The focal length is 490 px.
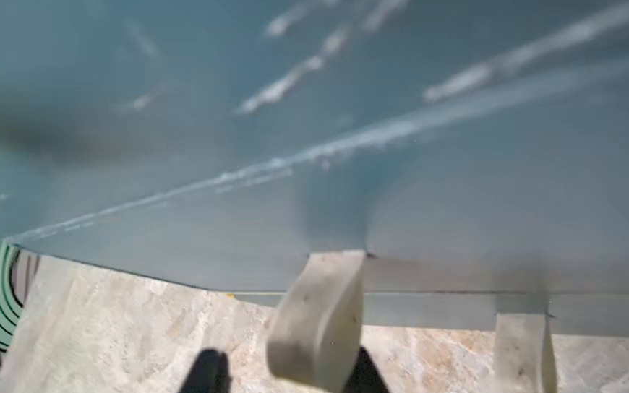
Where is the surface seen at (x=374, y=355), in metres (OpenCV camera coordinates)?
(0.023, 0.058, 0.218)

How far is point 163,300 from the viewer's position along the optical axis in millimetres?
349

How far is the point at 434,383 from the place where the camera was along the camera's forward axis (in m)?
0.198

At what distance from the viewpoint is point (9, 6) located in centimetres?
3.7

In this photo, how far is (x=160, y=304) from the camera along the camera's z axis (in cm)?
35.1

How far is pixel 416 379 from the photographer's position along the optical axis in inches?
7.98

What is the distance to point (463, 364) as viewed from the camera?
19.2cm

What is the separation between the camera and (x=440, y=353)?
198 millimetres

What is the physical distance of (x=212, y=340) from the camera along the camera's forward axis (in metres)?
0.299

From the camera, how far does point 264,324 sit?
26.9 centimetres

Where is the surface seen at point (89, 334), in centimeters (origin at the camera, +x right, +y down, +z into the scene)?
(-19.1, 10.6, 42.2)
